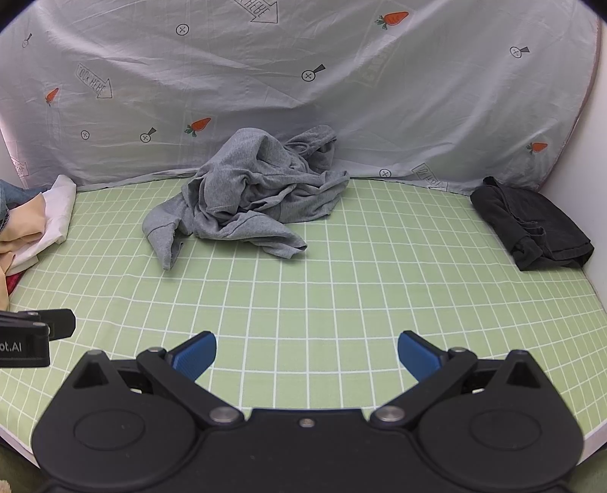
the folded garment at (531, 224) observed depth = 17.7 in.
more remote of the point at (90, 125) and the point at (183, 280) = The point at (90, 125).
closest between the point at (489, 196) and the point at (343, 300) = The point at (343, 300).
the point at (226, 412) or the point at (115, 129) nearer camera = The point at (226, 412).
the point at (460, 106) depth (from camera) = 19.6 in.
est. distance the point at (226, 412) to the folded garment at (531, 224) = 24.8 in.
d(the point at (183, 280), the point at (90, 125)) = 20.9 in.
